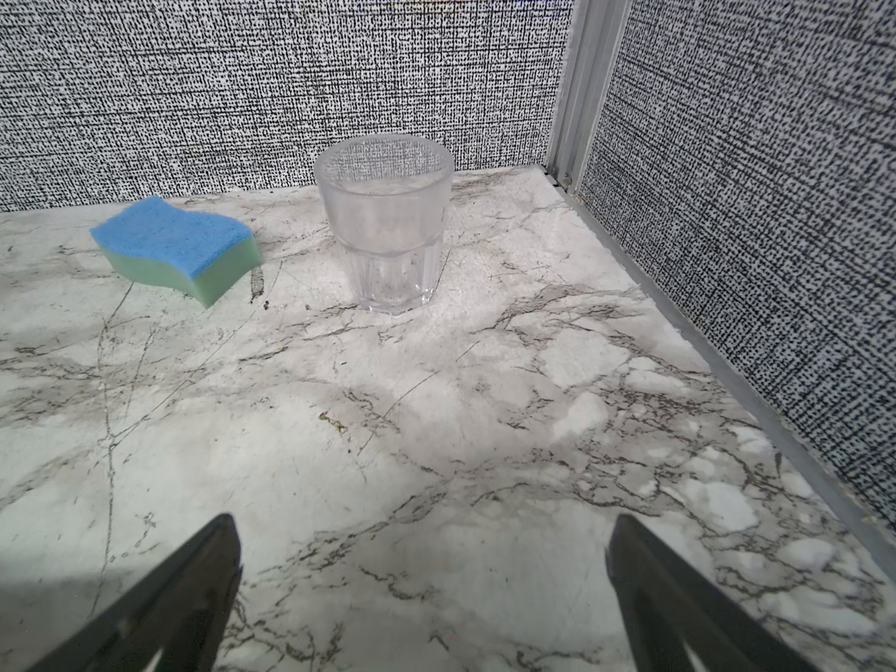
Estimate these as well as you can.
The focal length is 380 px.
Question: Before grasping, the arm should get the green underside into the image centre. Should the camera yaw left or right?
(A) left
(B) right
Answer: (A)

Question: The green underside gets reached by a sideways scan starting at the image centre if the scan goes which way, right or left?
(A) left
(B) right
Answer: (A)

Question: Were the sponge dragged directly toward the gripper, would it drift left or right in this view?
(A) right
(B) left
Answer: (A)

